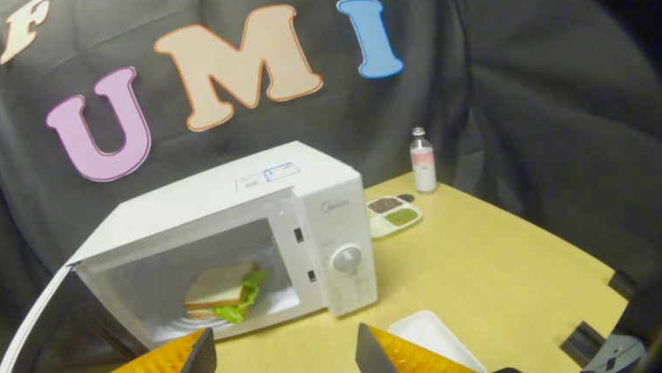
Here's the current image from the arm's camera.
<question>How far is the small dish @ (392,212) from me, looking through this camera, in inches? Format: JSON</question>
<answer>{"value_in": 26.4}</answer>
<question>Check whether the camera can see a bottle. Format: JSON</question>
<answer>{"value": true}</answer>
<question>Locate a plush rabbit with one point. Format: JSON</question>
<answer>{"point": null}</answer>
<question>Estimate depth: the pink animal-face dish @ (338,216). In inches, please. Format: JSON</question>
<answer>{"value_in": null}</answer>
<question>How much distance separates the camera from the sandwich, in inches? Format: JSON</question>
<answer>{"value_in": 15.3}</answer>
